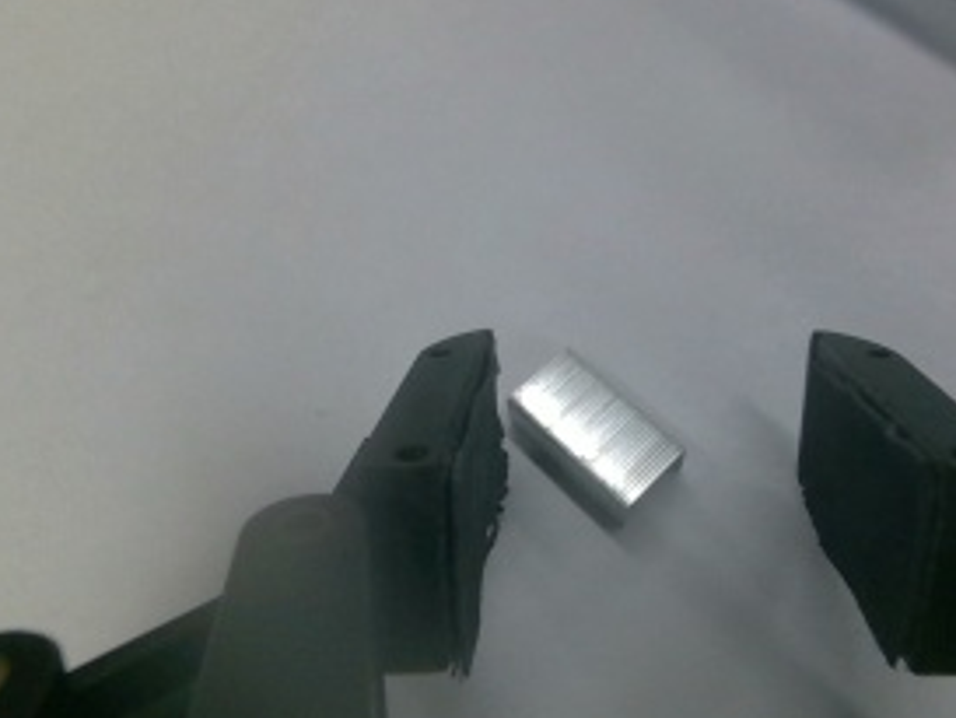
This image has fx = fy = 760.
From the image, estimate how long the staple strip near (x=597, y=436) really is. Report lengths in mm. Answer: around 25 mm
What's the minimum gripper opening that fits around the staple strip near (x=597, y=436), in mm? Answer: around 16 mm
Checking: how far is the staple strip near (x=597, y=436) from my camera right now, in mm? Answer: around 111 mm
